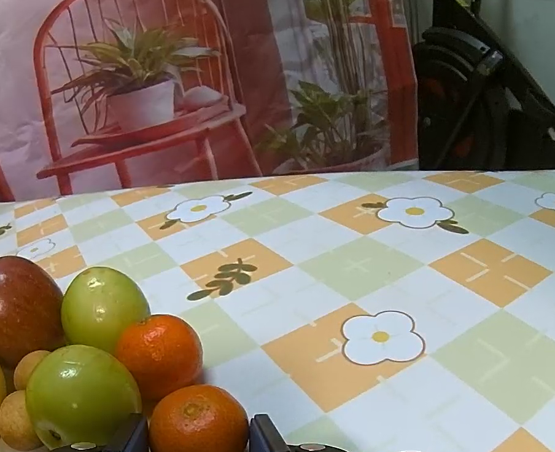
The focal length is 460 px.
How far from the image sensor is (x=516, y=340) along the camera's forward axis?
0.629 feet

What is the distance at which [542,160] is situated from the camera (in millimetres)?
1016

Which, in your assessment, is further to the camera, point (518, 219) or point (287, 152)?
point (287, 152)

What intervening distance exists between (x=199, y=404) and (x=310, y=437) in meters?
0.054

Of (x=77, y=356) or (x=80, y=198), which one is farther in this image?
(x=80, y=198)

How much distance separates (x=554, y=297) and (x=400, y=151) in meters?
1.083

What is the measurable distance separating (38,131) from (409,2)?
1025 millimetres

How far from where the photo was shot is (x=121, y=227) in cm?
39.2

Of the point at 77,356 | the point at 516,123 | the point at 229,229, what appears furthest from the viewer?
the point at 516,123

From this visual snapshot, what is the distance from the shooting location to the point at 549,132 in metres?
0.783

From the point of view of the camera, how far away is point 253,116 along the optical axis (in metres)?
1.032

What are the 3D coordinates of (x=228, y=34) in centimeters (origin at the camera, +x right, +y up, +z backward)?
(-9.1, 42.3, -94.3)

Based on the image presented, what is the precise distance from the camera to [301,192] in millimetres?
394

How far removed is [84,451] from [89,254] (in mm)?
284

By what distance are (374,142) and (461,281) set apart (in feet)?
3.315

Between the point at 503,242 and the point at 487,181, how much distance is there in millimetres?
114

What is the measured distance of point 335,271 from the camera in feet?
0.883

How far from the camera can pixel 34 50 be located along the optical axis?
761 millimetres

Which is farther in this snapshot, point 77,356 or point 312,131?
point 312,131

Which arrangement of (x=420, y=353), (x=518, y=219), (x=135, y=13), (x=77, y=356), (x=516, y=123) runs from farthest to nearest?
1. (x=516, y=123)
2. (x=135, y=13)
3. (x=518, y=219)
4. (x=420, y=353)
5. (x=77, y=356)

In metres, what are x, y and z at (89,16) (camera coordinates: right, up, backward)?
(-0.344, 0.434, -0.793)

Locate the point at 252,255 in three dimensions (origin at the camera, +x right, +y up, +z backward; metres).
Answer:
(-0.017, -0.020, -0.304)

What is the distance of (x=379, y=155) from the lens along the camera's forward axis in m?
1.223
